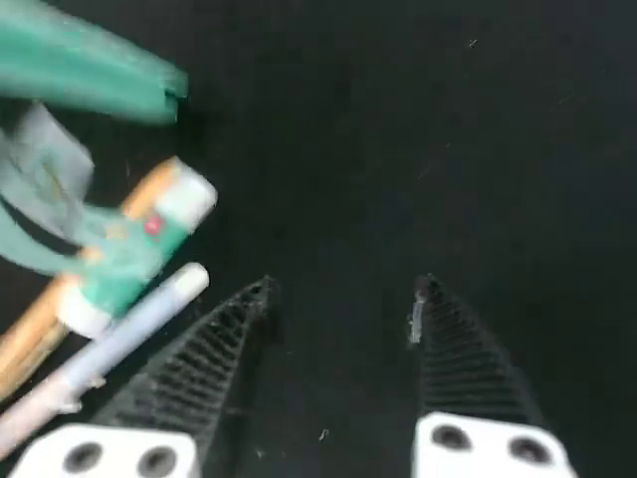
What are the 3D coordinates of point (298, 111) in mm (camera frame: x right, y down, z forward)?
(-7, -61, 226)

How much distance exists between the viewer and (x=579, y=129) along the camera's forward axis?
0.741 feet

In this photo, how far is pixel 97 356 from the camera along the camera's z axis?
0.182m

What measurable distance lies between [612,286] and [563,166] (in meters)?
0.060

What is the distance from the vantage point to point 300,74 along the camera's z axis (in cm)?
23.0

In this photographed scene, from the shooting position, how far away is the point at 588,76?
0.764 feet

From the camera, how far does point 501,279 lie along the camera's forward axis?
0.688 ft

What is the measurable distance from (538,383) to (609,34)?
18.5 centimetres

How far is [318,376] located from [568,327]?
11.6 centimetres

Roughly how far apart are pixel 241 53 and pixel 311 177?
7.6cm

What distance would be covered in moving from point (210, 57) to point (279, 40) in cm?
3.6

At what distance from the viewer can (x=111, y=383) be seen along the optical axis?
19.3 centimetres

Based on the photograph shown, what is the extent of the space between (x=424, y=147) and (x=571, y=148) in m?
0.073

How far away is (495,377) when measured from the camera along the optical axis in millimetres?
92

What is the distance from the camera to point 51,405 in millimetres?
181

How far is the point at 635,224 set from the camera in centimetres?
21.6

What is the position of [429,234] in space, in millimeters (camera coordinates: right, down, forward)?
(55, 0, 214)

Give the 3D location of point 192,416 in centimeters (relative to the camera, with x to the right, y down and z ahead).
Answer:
(-2.3, 3.4, 8.5)
